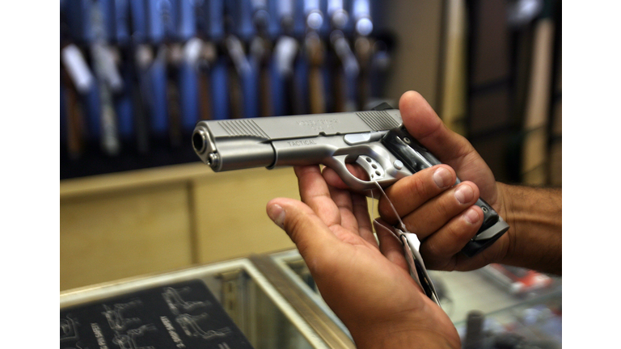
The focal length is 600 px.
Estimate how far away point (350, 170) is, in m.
0.406
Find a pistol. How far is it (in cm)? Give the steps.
Pixel: (330, 149)
Edge pixels: (199, 123), (507, 224)
Size in pixels = √((507 - 199)² + (224 - 123)²) = 324 px
Real size ≈ 21.5 cm
Distance = focal length × real size / size in pixels = 600 × 21.5 / 324 = 39.8 cm
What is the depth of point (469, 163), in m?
0.449
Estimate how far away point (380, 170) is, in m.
0.403
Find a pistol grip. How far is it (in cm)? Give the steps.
Pixel: (426, 161)
Edge pixels: (390, 130), (494, 240)
Size in pixels = √((494 - 390)² + (240 - 130)²) = 151 px
Real size ≈ 10.3 cm
Distance = focal length × real size / size in pixels = 600 × 10.3 / 151 = 40.9 cm
